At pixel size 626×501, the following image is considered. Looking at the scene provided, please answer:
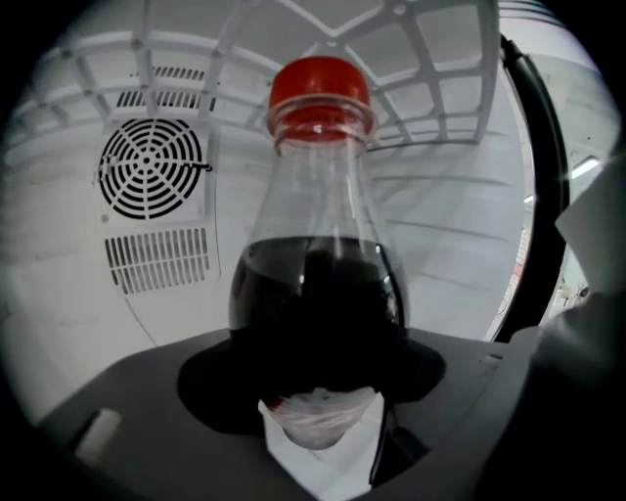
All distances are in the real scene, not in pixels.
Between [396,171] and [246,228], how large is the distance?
14.9cm

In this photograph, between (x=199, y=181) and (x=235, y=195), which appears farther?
(x=235, y=195)

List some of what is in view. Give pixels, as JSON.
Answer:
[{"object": "black door seal", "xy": [542, 176]}, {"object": "round fan grille", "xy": [151, 168]}, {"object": "bottle", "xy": [318, 254]}, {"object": "white wire shelf", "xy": [410, 68]}]

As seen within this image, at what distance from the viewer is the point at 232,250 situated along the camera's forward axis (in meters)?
0.13

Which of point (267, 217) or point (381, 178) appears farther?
point (267, 217)

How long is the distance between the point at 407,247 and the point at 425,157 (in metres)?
0.08

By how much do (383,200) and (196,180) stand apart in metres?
0.16

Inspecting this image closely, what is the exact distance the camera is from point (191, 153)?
0.257 feet

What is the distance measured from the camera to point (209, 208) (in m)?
0.11

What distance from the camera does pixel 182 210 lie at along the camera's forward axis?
0.09 meters

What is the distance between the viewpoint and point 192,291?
0.361 ft

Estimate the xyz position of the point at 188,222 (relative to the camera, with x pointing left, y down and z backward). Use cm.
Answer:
(9.9, -2.3, -9.7)

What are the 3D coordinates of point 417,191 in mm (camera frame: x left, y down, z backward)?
(-88, -50, -104)

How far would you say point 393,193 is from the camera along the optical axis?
0.12 metres

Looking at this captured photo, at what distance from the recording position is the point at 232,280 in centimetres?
14.1

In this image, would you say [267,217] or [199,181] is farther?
[267,217]

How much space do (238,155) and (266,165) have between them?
3.0cm

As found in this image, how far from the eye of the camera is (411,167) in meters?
0.10
